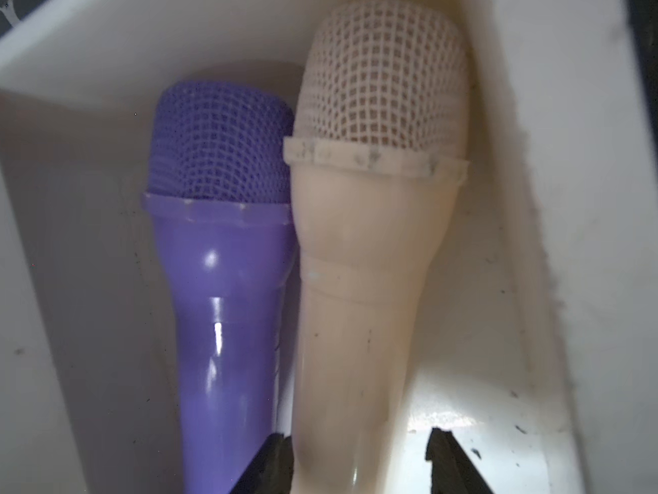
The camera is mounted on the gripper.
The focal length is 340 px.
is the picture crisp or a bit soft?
a bit soft and grainy
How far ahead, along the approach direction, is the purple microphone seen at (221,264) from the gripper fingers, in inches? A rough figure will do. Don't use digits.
One inch.
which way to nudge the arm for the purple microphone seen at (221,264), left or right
Left.
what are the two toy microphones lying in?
a white box or tray
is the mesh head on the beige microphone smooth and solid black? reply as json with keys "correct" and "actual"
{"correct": false, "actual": "the head is a beige mesh grid"}
